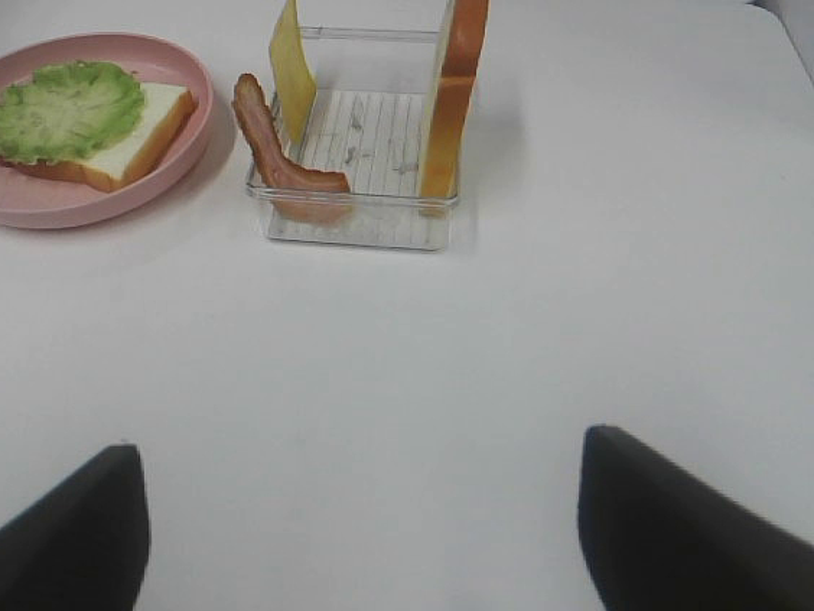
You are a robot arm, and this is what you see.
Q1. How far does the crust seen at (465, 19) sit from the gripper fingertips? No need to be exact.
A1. 0.34 m.

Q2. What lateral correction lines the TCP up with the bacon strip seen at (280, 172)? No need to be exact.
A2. 0.04 m left.

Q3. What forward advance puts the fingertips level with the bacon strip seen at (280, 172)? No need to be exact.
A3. 0.36 m.

